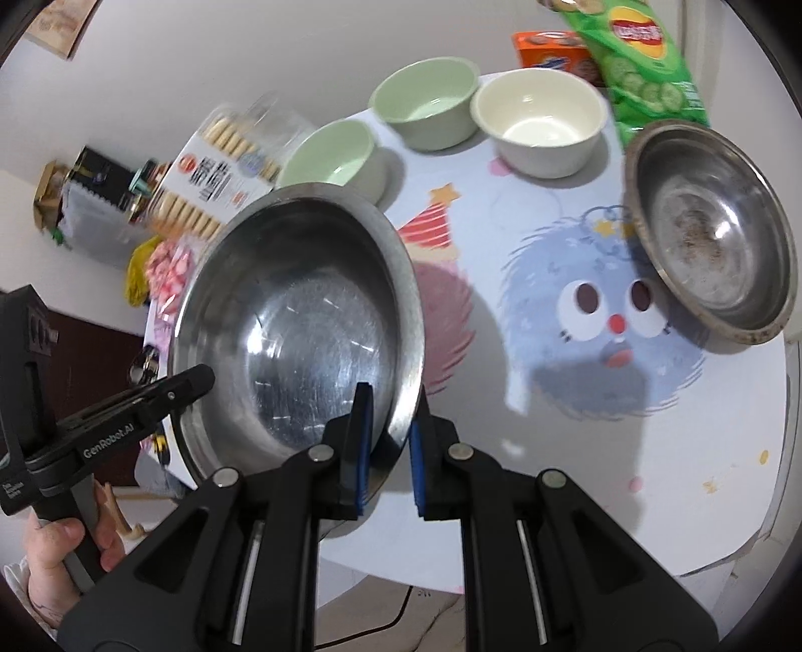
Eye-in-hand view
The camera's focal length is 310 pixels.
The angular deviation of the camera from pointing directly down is 27°.
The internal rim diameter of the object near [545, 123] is 104mm.
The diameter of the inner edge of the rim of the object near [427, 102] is 106mm.
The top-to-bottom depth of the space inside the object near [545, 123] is 56mm.
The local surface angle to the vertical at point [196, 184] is 15°.
